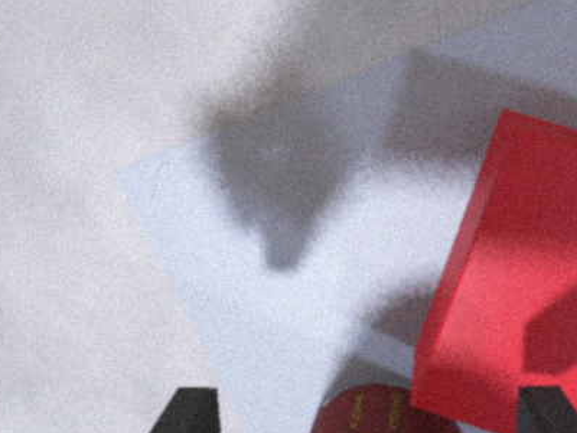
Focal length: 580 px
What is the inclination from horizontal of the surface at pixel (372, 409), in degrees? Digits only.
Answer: 90
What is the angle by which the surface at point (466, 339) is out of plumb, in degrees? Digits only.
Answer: 90
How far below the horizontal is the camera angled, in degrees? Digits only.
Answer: 66
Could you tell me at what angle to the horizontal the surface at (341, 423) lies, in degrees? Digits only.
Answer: 90
